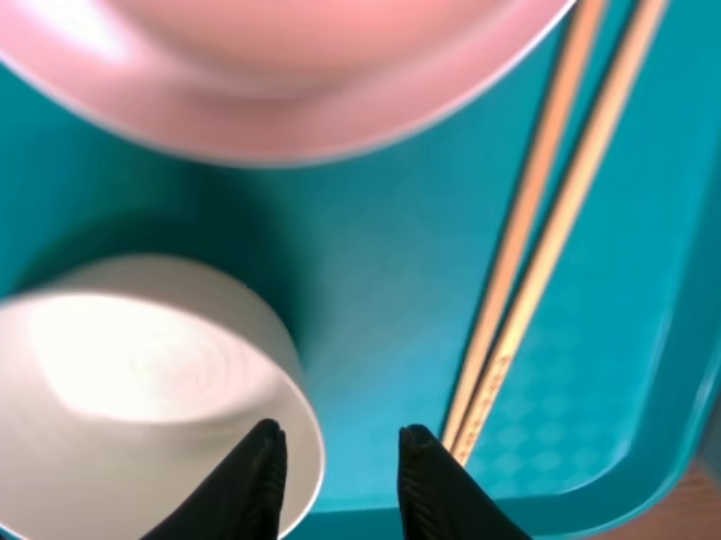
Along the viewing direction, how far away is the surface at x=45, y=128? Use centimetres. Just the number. 15
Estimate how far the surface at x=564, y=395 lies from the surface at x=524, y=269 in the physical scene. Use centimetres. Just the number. 7
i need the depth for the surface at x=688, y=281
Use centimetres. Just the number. 18
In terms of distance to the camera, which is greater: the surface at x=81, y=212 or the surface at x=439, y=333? surface at x=439, y=333
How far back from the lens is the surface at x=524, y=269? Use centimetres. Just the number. 17
